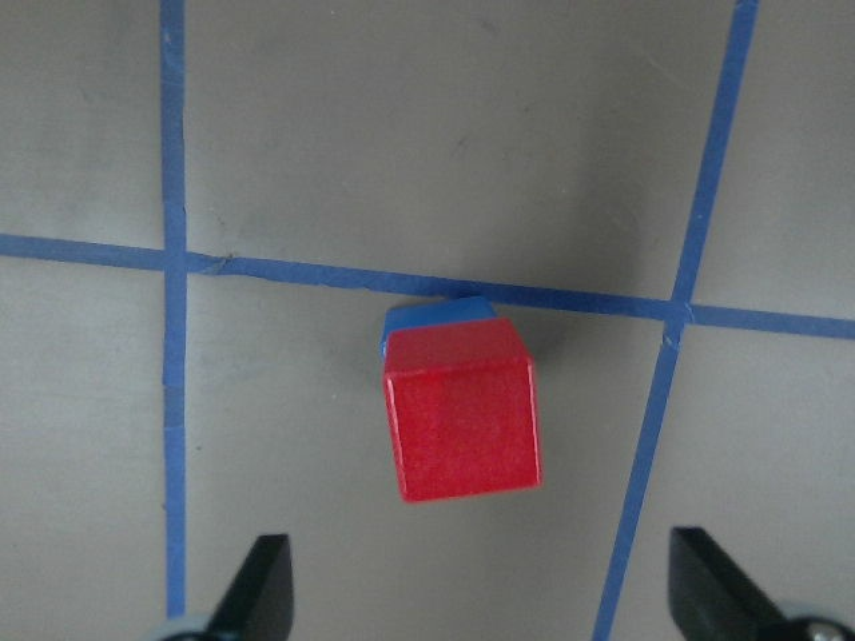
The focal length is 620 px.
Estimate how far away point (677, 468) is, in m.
0.323
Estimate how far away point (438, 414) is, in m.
0.204
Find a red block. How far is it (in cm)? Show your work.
Location: (458, 379)
Edges: (389, 418), (535, 400)
Size in pixels = √((535 − 389)² + (418 − 400)²) = 147 px
True size ≈ 4.8 cm
Distance from the camera = focal length × true size / size in pixels = 620 × 4.8 / 147 = 20.2 cm
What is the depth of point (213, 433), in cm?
30.9
